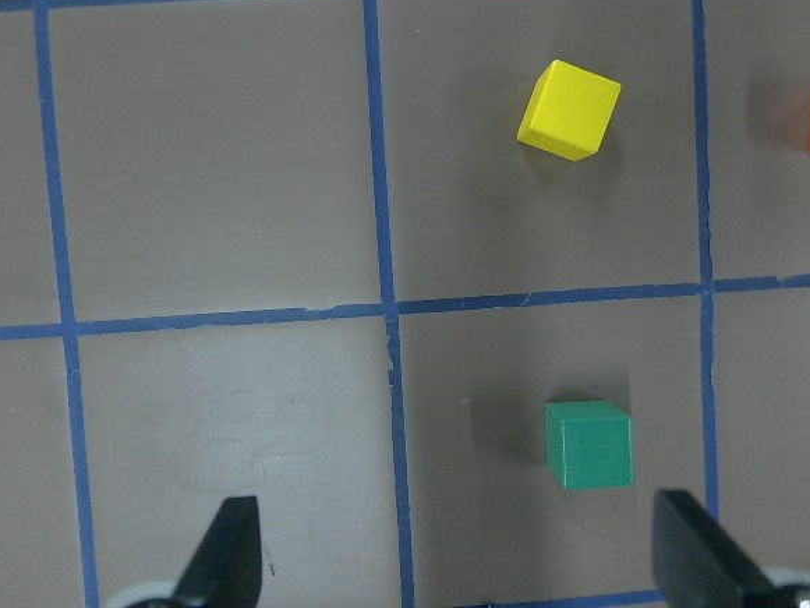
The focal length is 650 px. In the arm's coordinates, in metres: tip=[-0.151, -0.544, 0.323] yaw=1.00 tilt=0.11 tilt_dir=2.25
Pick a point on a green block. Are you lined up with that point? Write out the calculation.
Green block: pixel (587, 432)
Going straight down, the gripper lands at: (406, 350)
Offset right in the picture: about 0.122 m
Offset up in the picture: about -0.055 m
Picture right, in the arm's axes = (cos(yaw), sin(yaw)) = (cos(1.00), sin(1.00)) = (0.540, 0.841)
Picture up, in the arm's axes = (-sin(yaw), cos(yaw)) = (-0.841, 0.540)
Move = offset right * picture right + offset up * picture up = 0.122 * (0.540, 0.841) + (-0.055) * (-0.841, 0.540) = (0.112, 0.073) m
Target = tip + move = (-0.151, -0.544) + (0.112, 0.073) = (-0.039, -0.471) m
Length of the move = sqrt(0.112^2 + 0.073^2) = 0.134 m
Lined up (within 0.02 m)? 0.134 >= 0.02, so no
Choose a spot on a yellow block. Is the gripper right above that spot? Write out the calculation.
Yellow block: pixel (569, 112)
Going straight down, the gripper lands at: (406, 350)
Offset right in the picture: about 0.112 m
Offset up in the picture: about 0.164 m
Picture right, in the arm's axes = (cos(yaw), sin(yaw)) = (cos(1.00), sin(1.00)) = (0.540, 0.841)
Picture up, in the arm's axes = (-sin(yaw), cos(yaw)) = (-0.841, 0.540)
Move = offset right * picture right + offset up * picture up = 0.112 * (0.540, 0.841) + 0.164 * (-0.841, 0.540) = (-0.077, 0.183) m
Target = tip + move = (-0.151, -0.544) + (-0.077, 0.183) = (-0.228, -0.361) m
Length of the move = sqrt((-0.077)^2 + 0.183^2) = 0.199 m
Lined up (within 0.02 m)? 0.199 >= 0.02, so no
